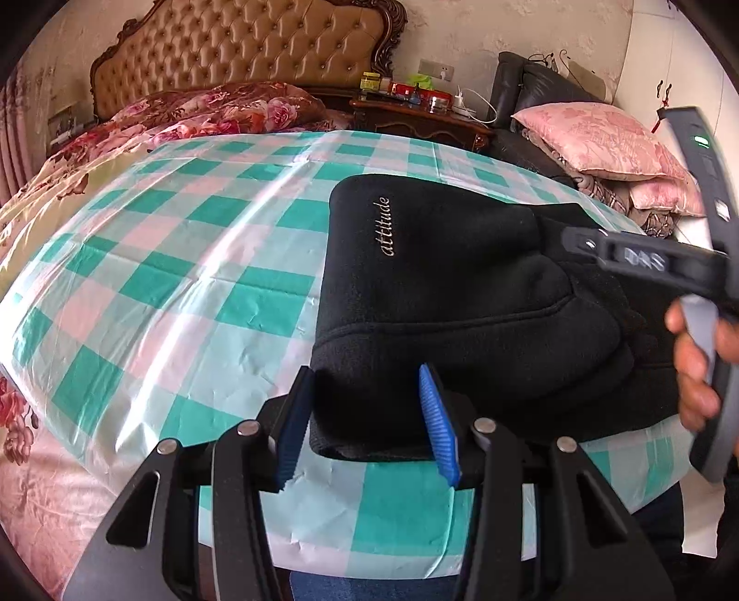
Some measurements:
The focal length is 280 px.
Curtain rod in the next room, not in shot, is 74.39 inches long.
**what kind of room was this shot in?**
a bedroom

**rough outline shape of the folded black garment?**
roughly rectangular

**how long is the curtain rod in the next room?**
The curtain rod in the next room is 74.39 inches long.

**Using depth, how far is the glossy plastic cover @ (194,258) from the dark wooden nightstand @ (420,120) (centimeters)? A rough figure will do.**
approx 102 centimetres

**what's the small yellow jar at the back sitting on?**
the dark wooden nightstand

